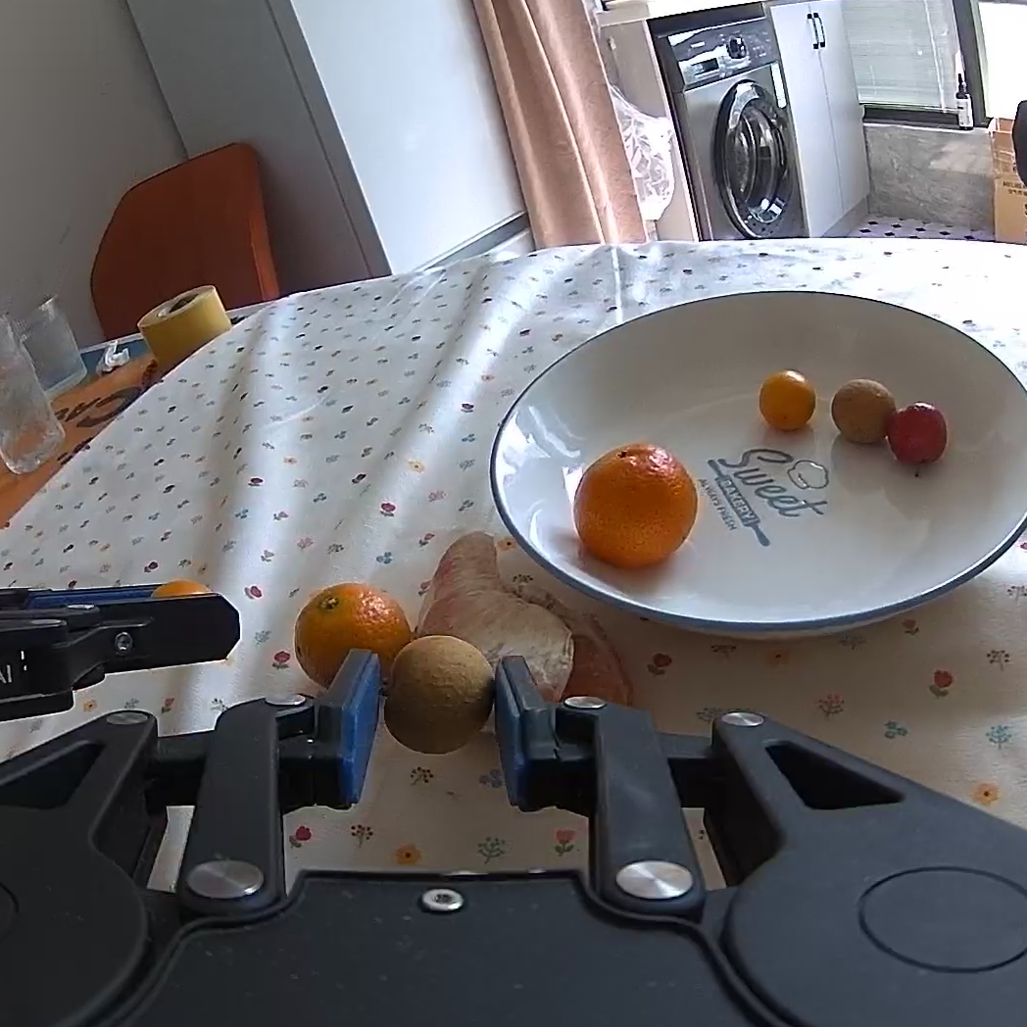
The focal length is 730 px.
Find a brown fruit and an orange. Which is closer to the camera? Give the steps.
Brown fruit: pixel (439, 688), depth ≈ 12.4 cm
Orange: pixel (635, 503), depth ≈ 23.2 cm
Depths: 12.4 < 23.2
Closer to the camera: brown fruit
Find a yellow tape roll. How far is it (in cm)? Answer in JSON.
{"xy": [188, 321], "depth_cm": 61.0}
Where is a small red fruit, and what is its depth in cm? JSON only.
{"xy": [918, 432], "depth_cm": 23.0}
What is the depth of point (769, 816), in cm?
6.3
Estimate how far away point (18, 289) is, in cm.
120.4
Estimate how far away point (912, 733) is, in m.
0.165
